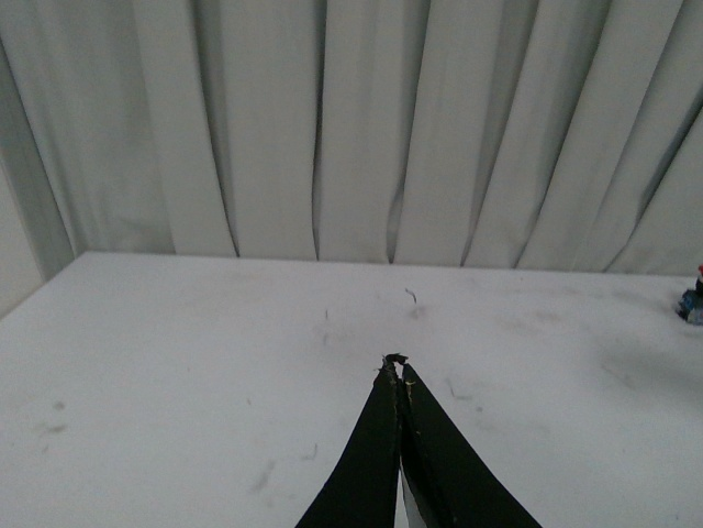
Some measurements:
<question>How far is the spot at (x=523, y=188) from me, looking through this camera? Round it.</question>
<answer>About 60 centimeters from the camera.</answer>
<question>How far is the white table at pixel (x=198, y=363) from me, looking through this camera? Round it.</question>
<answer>About 49 centimeters from the camera.</answer>
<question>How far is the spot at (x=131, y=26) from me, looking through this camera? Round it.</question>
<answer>About 50 centimeters from the camera.</answer>
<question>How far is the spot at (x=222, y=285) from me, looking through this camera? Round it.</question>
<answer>About 62 centimeters from the camera.</answer>
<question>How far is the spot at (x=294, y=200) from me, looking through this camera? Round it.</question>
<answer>About 62 centimeters from the camera.</answer>
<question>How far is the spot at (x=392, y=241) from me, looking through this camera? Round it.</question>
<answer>About 67 centimeters from the camera.</answer>
